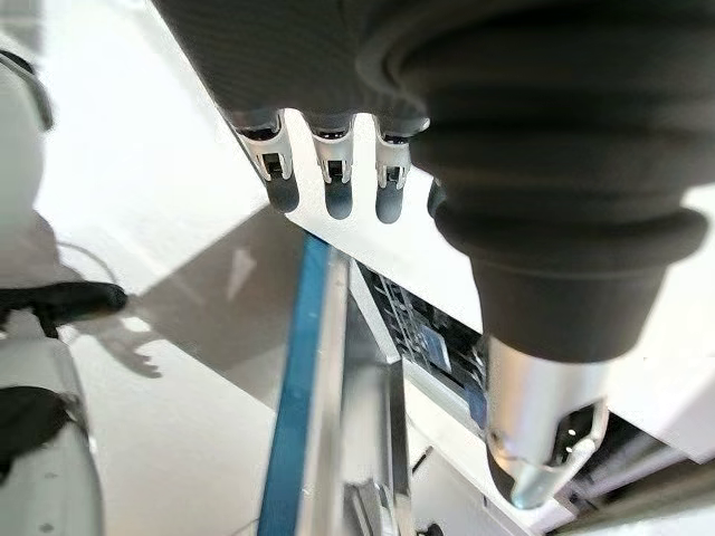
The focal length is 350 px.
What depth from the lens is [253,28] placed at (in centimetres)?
6.7

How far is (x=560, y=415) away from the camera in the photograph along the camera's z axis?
0.076 m

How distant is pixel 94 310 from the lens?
601 millimetres

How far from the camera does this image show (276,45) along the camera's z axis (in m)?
0.070

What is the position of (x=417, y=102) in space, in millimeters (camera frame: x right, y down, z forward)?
(9, -32, 61)

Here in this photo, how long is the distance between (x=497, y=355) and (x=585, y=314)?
0.073 feet

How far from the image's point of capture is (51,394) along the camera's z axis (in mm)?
368

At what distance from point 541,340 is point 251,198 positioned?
588mm

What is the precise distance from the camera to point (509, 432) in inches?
3.44

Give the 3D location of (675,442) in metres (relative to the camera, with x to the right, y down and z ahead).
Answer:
(0.204, 0.102, 0.227)

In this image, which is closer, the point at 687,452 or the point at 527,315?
the point at 527,315

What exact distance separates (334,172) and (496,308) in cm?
13.8

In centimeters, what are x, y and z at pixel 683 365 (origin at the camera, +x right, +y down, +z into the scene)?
(16.6, 4.1, 18.1)

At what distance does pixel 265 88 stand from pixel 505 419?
3.90 inches

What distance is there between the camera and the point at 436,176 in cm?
6.3

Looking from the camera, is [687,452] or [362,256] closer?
[687,452]

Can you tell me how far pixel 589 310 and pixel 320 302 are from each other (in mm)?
463

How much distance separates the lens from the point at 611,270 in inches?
2.24

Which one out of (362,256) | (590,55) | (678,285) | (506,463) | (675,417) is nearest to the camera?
(590,55)

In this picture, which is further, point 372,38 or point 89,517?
point 89,517

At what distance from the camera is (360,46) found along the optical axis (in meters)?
0.063

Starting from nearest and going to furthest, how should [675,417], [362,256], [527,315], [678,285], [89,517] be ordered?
[527,315] → [678,285] → [675,417] → [89,517] → [362,256]
